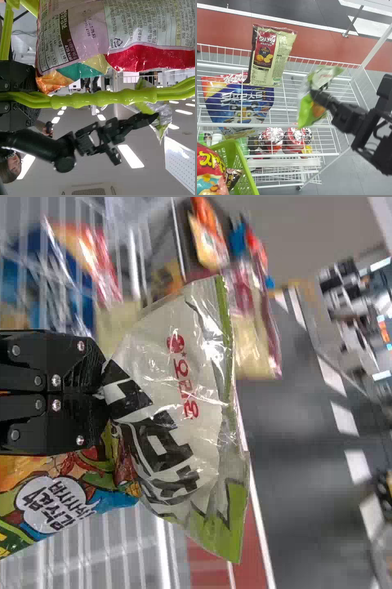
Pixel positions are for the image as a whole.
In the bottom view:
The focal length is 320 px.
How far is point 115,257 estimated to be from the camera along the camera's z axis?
523 mm

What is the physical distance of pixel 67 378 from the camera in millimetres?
143

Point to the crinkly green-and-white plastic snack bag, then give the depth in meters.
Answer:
[171,402], 0.154 meters

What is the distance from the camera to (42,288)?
458 mm

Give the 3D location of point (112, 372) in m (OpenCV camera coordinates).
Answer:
(-0.039, -0.010, 0.156)

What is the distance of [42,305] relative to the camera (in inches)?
17.84

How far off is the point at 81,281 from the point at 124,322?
0.14 m

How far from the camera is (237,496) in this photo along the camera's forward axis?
0.15m

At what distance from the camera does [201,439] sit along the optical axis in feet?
0.50

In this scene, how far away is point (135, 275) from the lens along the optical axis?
525 mm

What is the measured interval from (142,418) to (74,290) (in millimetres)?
373

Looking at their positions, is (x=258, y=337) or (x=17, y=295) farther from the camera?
(x=17, y=295)

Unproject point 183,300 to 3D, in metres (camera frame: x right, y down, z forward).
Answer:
(-0.006, -0.045, 0.155)

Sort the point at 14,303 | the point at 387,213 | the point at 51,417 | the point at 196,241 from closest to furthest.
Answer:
the point at 51,417 < the point at 387,213 < the point at 14,303 < the point at 196,241

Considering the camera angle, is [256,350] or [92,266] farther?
[92,266]

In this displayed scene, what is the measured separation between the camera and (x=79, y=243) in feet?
1.58

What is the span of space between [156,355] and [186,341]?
0.053ft

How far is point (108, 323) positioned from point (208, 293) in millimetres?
266
